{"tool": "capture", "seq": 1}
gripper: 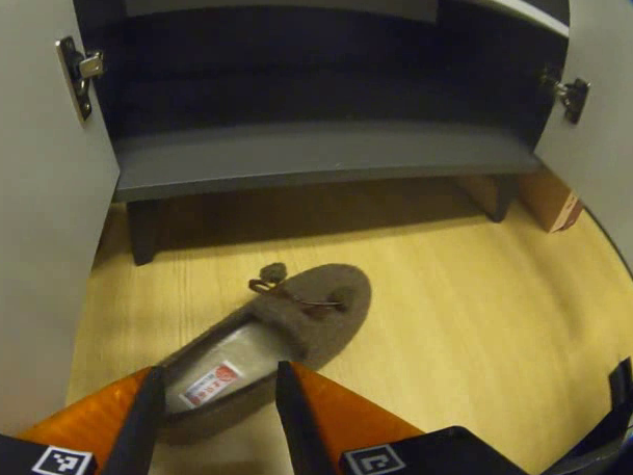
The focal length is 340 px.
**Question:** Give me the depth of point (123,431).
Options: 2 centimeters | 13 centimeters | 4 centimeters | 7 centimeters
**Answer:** 7 centimeters

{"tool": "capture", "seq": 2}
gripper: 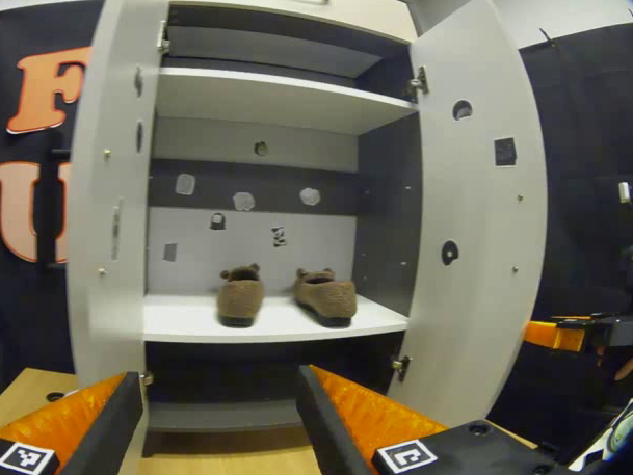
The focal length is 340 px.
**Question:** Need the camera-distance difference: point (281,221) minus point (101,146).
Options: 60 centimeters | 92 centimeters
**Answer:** 60 centimeters

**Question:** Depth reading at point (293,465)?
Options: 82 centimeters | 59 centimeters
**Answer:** 59 centimeters

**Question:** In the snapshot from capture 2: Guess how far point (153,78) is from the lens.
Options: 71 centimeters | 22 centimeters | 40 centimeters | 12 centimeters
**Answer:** 40 centimeters

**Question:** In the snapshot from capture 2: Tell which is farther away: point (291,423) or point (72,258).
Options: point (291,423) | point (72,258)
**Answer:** point (291,423)

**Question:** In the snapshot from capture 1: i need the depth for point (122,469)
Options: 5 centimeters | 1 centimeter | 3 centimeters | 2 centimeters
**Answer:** 5 centimeters

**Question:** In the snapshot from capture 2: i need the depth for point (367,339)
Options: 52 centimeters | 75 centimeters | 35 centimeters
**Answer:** 75 centimeters

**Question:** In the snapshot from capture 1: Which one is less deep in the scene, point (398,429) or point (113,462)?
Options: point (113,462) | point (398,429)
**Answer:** point (113,462)

